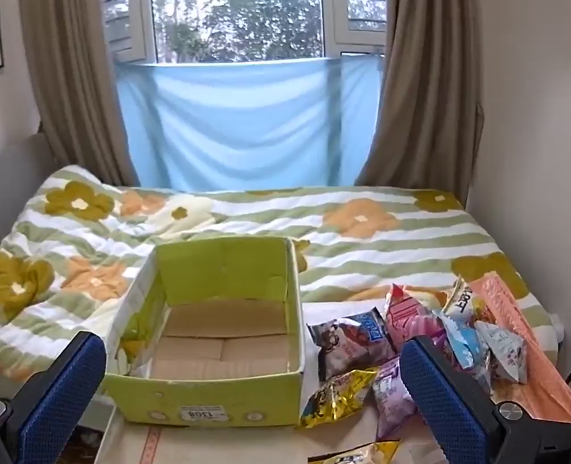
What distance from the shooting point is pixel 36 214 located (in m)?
1.13

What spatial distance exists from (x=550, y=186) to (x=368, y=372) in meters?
1.00

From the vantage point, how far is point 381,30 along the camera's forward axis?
1476mm

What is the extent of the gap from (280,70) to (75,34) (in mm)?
1035

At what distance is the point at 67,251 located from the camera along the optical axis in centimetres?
106.0

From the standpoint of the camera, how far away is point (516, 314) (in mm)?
545

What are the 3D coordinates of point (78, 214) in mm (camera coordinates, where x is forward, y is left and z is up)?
(1242, 839, 75)

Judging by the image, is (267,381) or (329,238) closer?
(267,381)

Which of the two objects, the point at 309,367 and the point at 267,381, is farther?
the point at 309,367

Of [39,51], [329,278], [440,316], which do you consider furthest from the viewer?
[39,51]

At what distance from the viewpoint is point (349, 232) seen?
129.2 centimetres

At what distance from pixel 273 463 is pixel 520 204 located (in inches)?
49.77

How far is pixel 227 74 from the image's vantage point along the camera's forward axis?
5.116ft

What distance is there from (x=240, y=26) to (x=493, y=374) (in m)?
1.73

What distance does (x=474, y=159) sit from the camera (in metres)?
1.49

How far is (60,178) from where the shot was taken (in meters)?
1.35

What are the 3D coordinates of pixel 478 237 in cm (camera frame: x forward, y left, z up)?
(120.6, -75.0, -1.7)

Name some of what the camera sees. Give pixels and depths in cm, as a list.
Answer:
- open green cardboard box (208, 389): 36.1 cm
- bed (368, 240): 123.9 cm
